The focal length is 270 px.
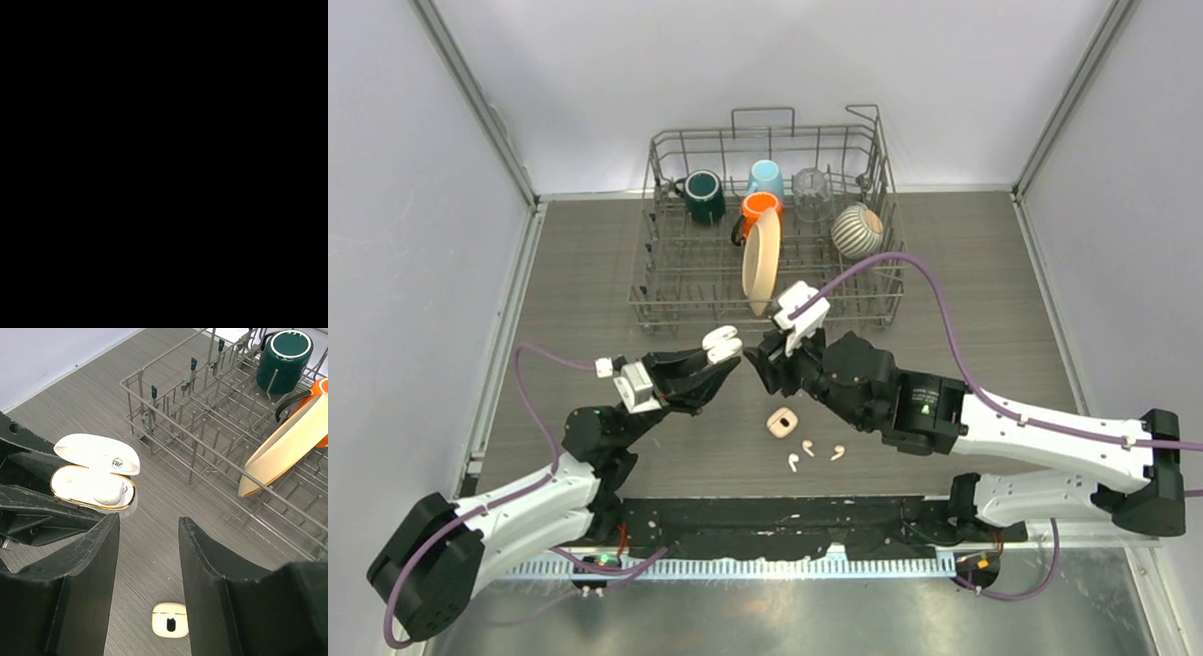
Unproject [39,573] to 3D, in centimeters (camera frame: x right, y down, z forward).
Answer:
(-3.1, 2.1, 6.6)

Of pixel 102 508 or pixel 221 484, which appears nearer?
pixel 102 508

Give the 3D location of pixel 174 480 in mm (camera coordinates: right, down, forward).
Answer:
(19, -21, 495)

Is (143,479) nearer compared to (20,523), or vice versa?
(20,523)

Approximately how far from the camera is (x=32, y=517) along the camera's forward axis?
179mm

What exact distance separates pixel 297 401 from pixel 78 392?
454mm

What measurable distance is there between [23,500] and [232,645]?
0.469 ft

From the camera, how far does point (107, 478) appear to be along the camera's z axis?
6.18 inches

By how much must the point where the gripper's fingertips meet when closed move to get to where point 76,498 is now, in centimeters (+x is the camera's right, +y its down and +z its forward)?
(-4.3, -1.4, 0.6)

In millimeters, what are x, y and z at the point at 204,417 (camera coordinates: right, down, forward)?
(83, -154, 553)

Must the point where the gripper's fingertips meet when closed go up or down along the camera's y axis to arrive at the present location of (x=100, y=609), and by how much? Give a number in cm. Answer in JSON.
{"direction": "down", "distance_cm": 2.5}

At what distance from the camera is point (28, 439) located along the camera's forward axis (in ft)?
0.57

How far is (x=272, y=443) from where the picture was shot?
39.4cm

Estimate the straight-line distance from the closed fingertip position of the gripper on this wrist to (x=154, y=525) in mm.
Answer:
306

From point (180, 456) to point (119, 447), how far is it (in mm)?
369

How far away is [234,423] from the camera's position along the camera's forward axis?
1.776 feet

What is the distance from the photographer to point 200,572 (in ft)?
0.27

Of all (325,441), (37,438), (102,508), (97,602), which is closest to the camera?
(97,602)

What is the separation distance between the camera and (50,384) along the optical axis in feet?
2.03

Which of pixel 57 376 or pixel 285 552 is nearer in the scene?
pixel 285 552

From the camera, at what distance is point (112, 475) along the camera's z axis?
0.16m

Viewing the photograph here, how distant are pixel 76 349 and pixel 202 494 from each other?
523mm

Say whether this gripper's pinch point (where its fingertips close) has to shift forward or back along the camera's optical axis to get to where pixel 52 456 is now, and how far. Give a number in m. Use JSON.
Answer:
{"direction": "forward", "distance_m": 0.023}

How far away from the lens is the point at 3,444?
0.559 ft

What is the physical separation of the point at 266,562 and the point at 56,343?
0.67m

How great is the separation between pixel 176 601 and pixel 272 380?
1.351 feet

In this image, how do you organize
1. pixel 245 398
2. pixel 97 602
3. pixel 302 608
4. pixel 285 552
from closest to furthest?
pixel 302 608
pixel 97 602
pixel 285 552
pixel 245 398
